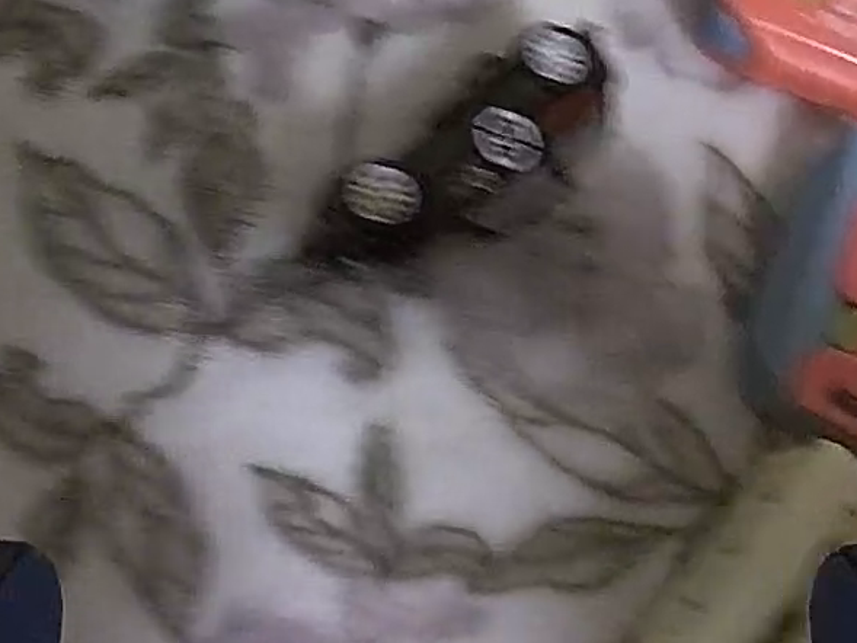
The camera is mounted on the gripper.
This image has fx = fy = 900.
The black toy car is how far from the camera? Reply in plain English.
The picture puts the black toy car at a depth of 6.4 in.
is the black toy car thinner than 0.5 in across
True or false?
false
